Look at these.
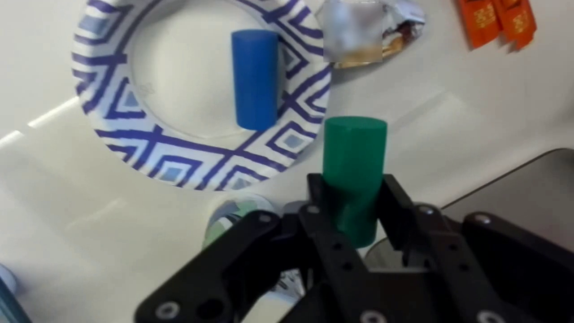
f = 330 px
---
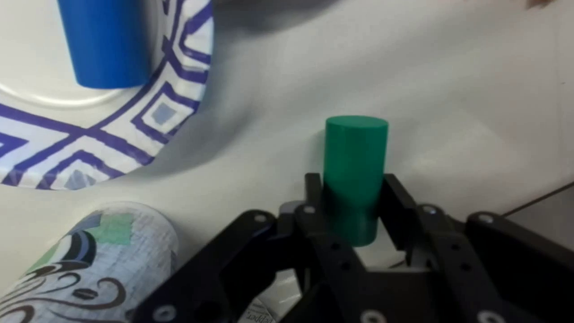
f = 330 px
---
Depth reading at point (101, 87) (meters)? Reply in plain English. Close to 0.140m.
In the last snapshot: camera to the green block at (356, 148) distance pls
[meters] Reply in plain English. Approximately 0.148m.
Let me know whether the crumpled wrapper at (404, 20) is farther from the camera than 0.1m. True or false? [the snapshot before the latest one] True
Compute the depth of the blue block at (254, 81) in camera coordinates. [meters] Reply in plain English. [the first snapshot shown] About 0.209m.
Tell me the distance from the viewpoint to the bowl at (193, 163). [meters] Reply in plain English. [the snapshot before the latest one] 0.236m, roughly.
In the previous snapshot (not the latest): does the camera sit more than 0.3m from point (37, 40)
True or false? False
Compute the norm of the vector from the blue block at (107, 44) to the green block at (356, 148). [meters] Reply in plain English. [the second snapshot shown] Approximately 0.112m.
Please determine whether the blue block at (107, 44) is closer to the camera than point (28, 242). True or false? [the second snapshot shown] True
